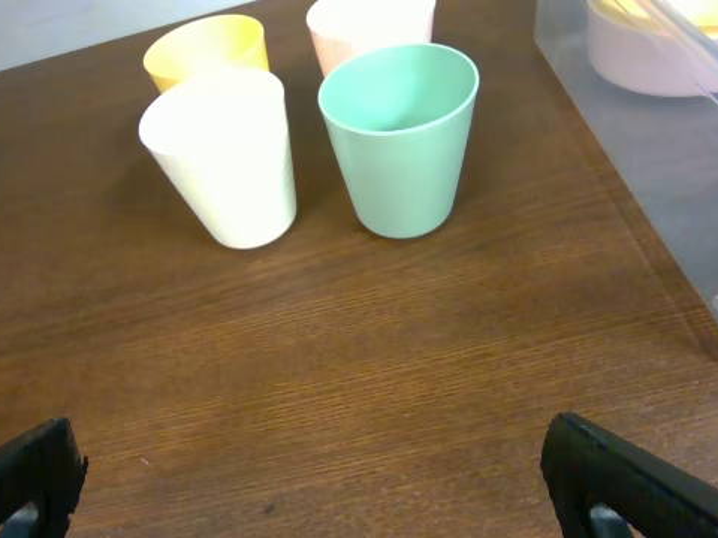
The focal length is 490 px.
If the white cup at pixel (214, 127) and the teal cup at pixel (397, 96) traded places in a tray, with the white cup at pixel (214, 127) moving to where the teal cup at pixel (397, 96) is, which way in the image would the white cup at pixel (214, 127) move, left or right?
right

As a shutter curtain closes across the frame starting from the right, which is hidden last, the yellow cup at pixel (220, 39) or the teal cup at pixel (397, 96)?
the yellow cup

